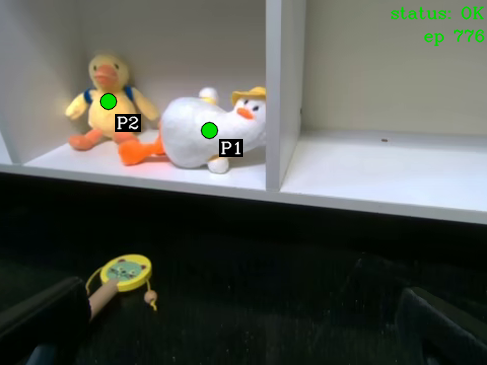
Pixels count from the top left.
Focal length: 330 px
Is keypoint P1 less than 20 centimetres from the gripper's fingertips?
Nope

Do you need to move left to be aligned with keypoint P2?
Yep

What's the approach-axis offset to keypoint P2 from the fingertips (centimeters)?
Approx. 36.3 centimetres

